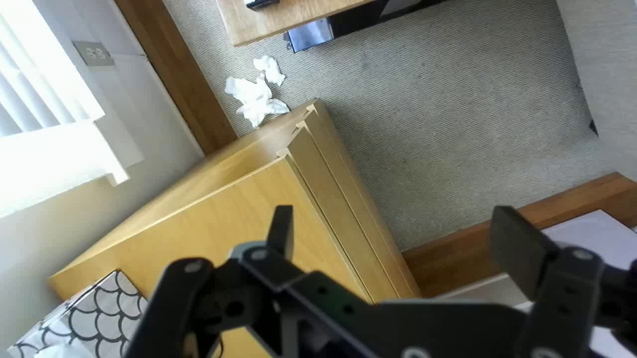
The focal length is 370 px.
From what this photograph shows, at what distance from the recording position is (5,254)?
0.626 meters

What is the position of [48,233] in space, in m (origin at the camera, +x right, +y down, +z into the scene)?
(-0.527, 0.103, 0.707)

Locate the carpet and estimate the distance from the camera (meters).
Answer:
[447,124], 1.303 meters

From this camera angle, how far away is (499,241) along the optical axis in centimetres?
15.1

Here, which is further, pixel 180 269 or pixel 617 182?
pixel 617 182

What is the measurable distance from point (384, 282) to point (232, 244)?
380 mm

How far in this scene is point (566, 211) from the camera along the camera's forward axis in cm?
129.9

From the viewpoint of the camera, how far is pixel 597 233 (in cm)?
122.8

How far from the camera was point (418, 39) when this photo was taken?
122.5 centimetres

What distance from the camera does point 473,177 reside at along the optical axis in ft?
4.475

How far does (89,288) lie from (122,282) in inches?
2.04

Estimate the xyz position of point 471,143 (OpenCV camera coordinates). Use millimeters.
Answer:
(544, -135, 1319)

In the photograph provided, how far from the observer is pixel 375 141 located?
1351 mm

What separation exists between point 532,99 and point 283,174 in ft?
3.578

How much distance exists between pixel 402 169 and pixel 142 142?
2.927 feet

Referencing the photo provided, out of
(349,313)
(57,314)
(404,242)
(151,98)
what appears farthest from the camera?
(404,242)

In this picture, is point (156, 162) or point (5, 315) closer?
point (5, 315)

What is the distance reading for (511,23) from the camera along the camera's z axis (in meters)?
1.191
